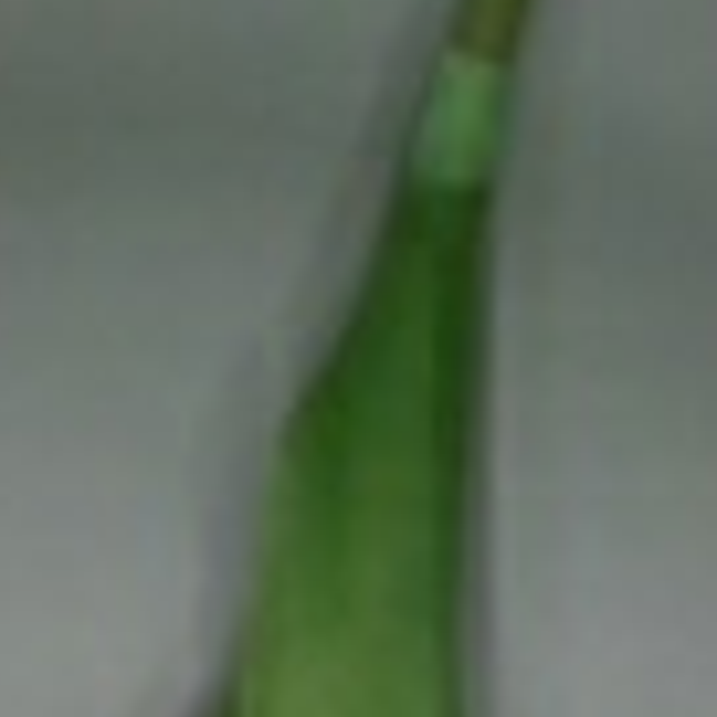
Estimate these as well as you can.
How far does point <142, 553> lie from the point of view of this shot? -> 15.0 cm
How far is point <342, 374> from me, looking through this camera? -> 13.4 cm
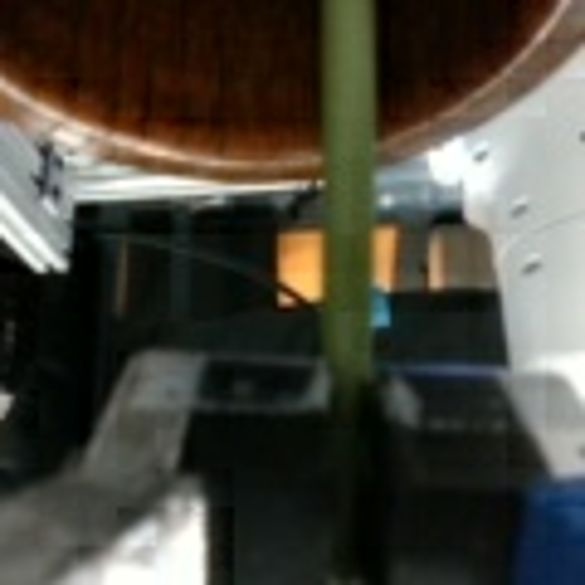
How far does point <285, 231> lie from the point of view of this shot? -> 237.8 cm
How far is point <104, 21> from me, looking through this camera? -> 11.4 cm
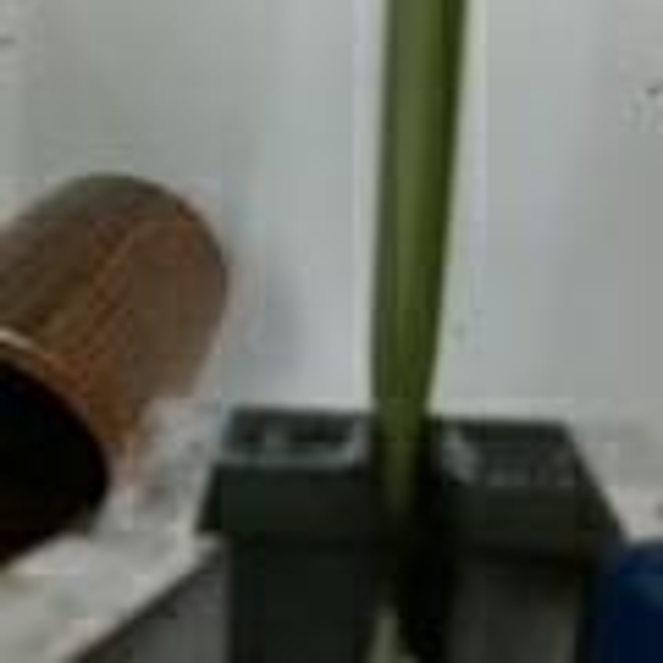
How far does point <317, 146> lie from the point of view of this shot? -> 33.0 cm
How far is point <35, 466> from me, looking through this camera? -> 29.0 cm
